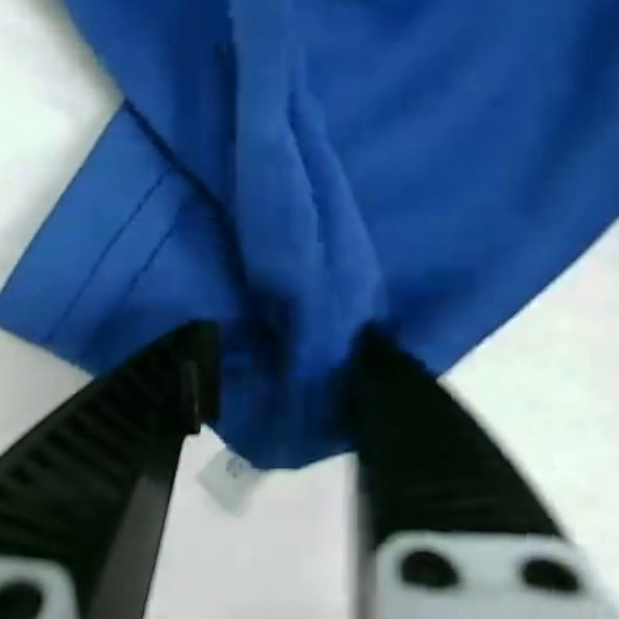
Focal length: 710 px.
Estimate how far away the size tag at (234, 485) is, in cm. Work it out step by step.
Real size ≈ 1.2 cm
Edges: (207, 465), (250, 497)
Apparent size = √((250 − 207)² + (497 − 465)²) = 54 px
Depth = focal length × real size ÷ apparent size = 710 × 1.2 ÷ 54 = 15.8 cm
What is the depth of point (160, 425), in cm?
10.6
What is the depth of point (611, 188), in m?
0.125
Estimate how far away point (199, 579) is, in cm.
16.5
